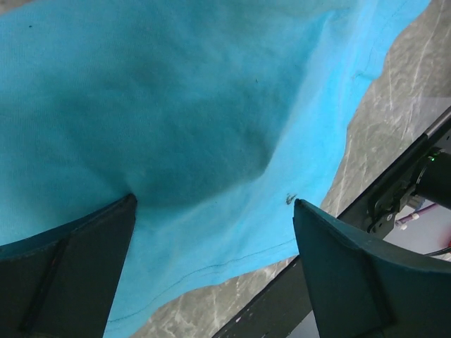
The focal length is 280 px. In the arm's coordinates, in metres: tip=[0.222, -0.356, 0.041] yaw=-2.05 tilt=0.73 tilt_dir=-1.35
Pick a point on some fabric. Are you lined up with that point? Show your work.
Fabric: pixel (208, 108)
Going straight down, the gripper lands at: (194, 187)
Gap right in the image: about 0.013 m
Gap up in the image: about 0.045 m
Image right, in the arm's axes = (cos(yaw), sin(yaw)) = (cos(-2.05), sin(-2.05)) = (-0.461, -0.887)
Image up, in the arm's axes = (-sin(yaw), cos(yaw)) = (0.887, -0.461)
Move = gap right * image right + gap up * image up = 0.013 * (-0.461, -0.887) + 0.045 * (0.887, -0.461) = (0.034, -0.032) m
Target = tip + move = (0.222, -0.356) + (0.034, -0.032) = (0.256, -0.388) m
Length of the move = sqrt(0.034^2 + (-0.032)^2) = 0.047 m
Lined up (within 0.02 m)? 0.047 >= 0.02, so no
